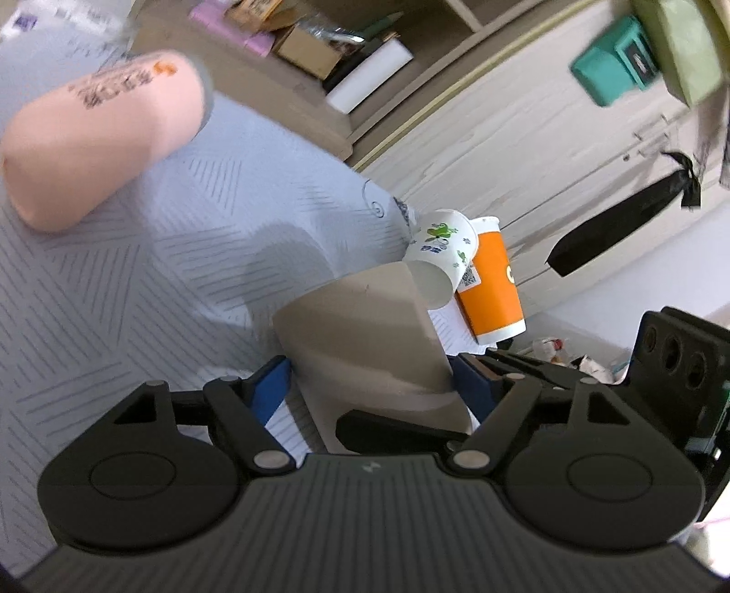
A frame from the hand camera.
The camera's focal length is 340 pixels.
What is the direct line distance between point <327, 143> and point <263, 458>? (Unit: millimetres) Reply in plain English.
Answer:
About 601 mm, straight-line.
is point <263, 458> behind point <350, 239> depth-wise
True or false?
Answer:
false
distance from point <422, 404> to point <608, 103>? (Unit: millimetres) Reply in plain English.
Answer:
~671 mm
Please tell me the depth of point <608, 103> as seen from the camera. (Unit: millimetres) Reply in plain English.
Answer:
It's 462 mm away.
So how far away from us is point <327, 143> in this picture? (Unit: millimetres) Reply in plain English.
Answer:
584 mm, roughly.
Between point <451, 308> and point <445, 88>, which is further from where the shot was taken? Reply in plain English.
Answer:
Point <445, 88> lies farther out.
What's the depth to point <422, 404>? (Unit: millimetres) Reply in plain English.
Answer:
Point <422, 404> sits about 136 mm away.
